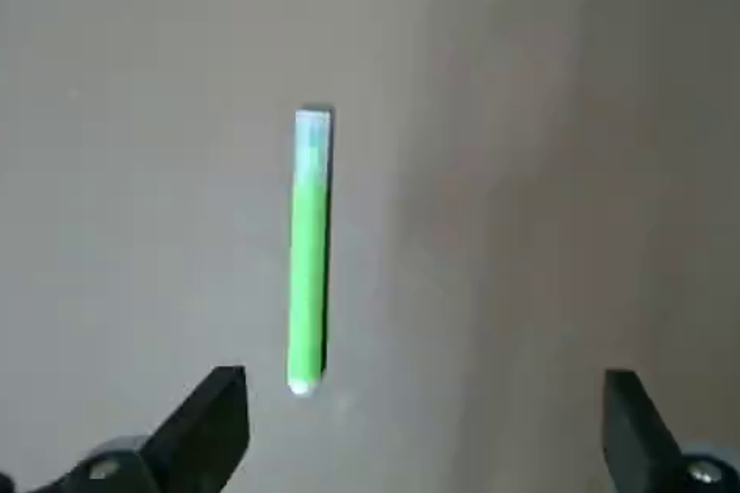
Fingertips to the green stick, what's the distance, in centimeters?
14.2 cm
